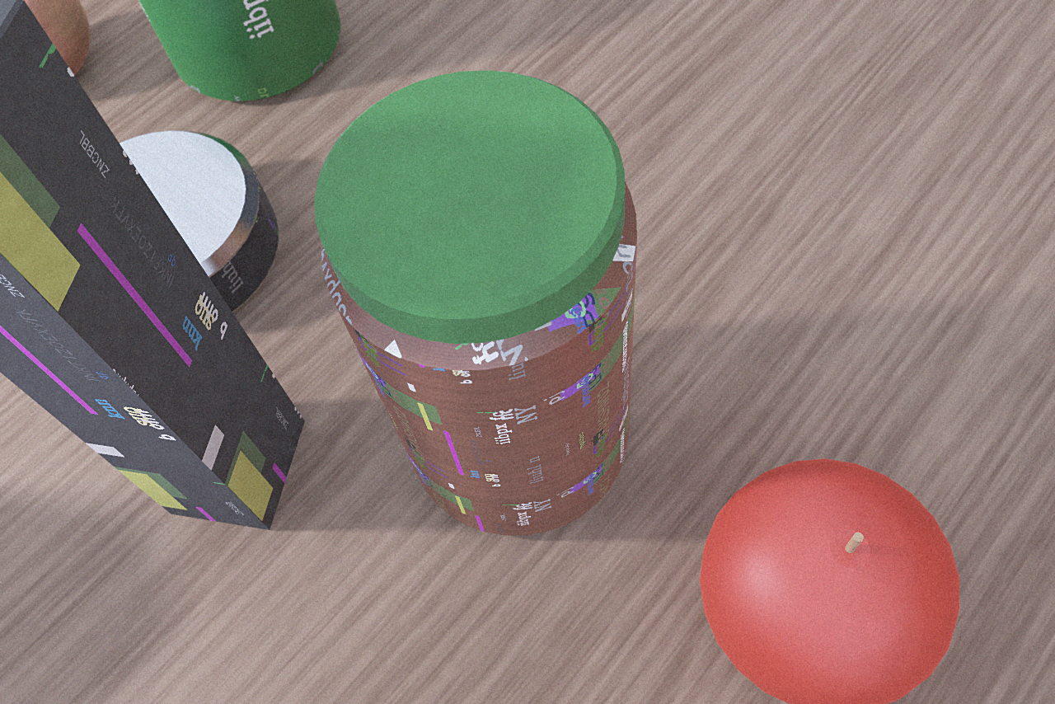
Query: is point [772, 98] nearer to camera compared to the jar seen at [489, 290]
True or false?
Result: false
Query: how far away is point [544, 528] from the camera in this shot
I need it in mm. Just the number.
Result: 328
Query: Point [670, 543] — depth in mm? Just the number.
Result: 332
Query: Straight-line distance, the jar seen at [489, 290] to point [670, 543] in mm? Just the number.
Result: 157
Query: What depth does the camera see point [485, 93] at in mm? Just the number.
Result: 238
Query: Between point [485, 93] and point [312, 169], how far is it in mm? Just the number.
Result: 207
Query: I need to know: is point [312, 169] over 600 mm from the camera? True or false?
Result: false
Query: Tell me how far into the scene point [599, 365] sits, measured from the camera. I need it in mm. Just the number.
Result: 249
